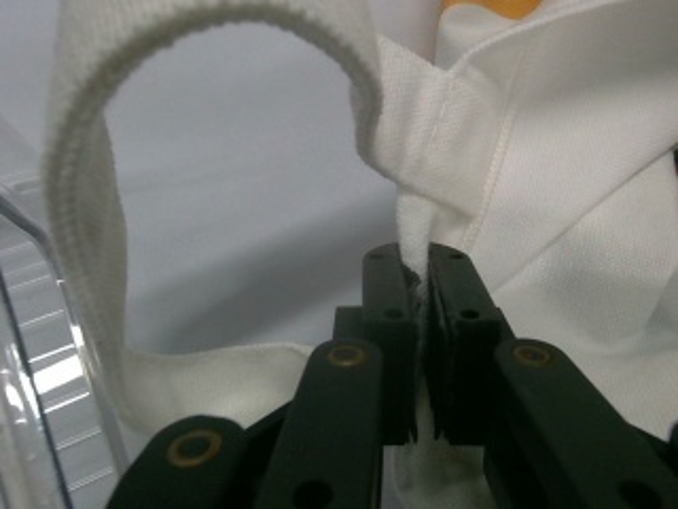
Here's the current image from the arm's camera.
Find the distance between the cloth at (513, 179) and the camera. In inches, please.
Its depth is about 4.5 inches.

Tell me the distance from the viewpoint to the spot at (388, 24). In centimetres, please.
It's roughly 17.2 centimetres from the lens.

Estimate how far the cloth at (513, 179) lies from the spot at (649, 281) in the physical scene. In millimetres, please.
42 millimetres

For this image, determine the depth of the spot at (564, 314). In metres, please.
Roughly 0.111 metres from the viewpoint.

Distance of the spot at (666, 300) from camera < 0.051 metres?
No

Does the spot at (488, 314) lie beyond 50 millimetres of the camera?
Yes

